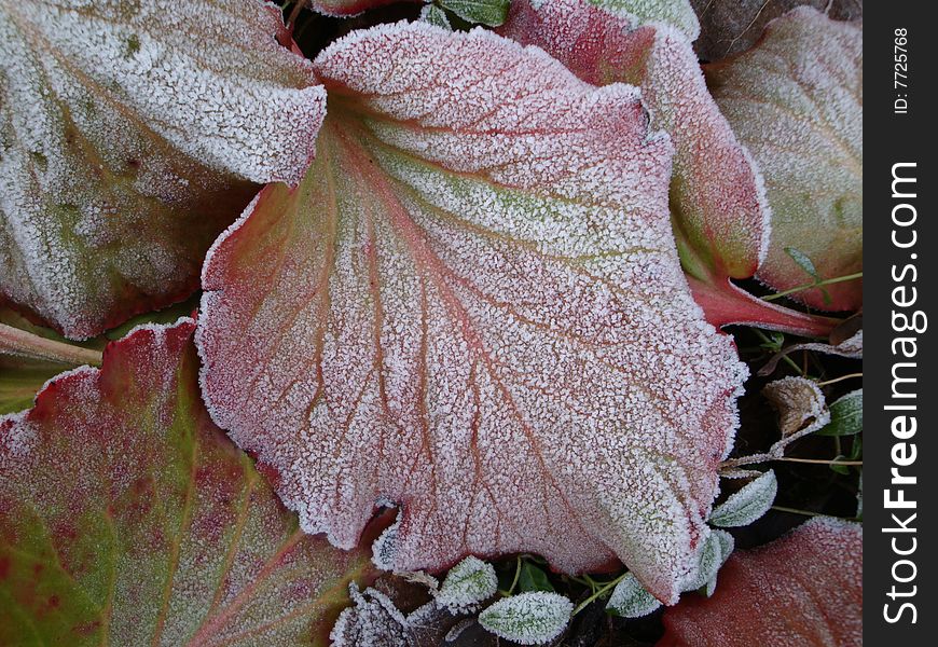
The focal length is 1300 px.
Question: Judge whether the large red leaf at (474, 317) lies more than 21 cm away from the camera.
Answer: yes

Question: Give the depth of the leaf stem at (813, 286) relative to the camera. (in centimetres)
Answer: 37.5

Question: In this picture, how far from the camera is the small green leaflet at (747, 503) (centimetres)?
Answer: 36.7

